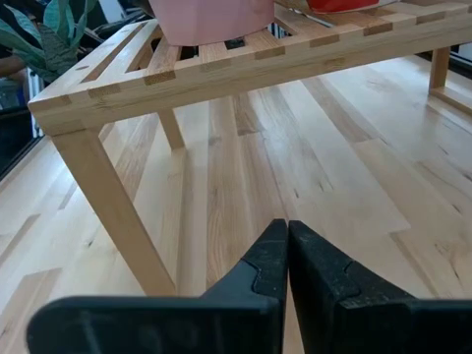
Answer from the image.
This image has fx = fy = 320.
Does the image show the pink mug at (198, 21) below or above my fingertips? above
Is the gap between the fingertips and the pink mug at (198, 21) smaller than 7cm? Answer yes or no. no
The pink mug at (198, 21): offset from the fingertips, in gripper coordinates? 4.8cm left, 7.9cm up, 11.8cm forward
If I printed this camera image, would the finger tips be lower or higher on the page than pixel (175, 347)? higher
